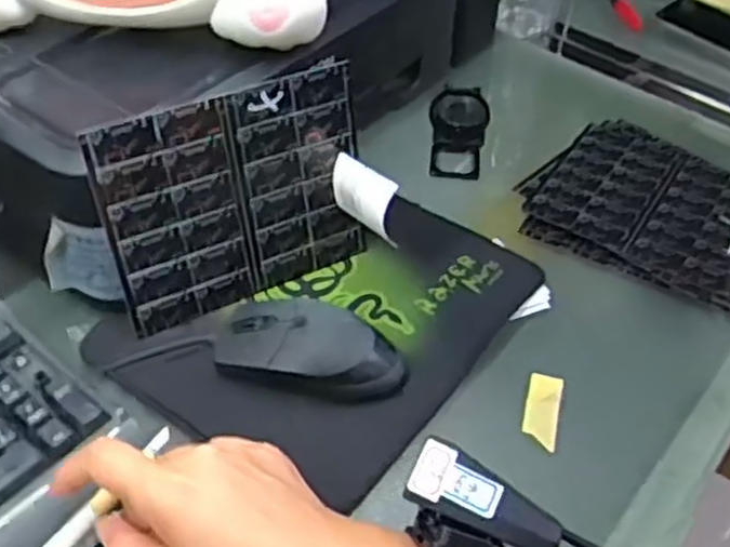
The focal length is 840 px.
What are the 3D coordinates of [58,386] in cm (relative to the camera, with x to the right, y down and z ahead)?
(-17.0, 6.3, 47.6)

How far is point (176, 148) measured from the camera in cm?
49.0

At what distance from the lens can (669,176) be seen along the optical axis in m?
0.684

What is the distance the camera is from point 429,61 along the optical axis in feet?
2.334

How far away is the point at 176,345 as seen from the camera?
1.761 ft

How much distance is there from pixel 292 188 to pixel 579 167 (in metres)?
0.261

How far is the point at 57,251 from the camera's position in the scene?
52.4cm

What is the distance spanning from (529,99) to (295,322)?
524 millimetres

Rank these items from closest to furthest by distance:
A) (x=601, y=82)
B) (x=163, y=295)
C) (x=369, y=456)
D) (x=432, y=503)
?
(x=432, y=503), (x=369, y=456), (x=163, y=295), (x=601, y=82)

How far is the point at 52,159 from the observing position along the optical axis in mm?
482

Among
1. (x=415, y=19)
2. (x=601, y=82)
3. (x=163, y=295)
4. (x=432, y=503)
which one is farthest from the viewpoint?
(x=601, y=82)

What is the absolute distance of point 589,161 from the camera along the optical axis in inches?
26.90

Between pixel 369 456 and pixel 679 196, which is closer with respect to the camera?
pixel 369 456

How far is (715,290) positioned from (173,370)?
38.0 centimetres

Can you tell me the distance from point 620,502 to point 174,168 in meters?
0.328

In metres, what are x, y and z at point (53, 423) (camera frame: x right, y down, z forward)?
(-0.166, 0.080, 0.458)

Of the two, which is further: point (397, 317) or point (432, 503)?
point (397, 317)

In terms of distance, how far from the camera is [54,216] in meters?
0.508

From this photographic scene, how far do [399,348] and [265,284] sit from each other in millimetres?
102

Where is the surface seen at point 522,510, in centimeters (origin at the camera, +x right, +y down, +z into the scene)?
(6.9, 10.3, 36.0)

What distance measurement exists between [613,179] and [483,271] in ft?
0.524

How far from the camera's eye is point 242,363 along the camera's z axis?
50.7 cm
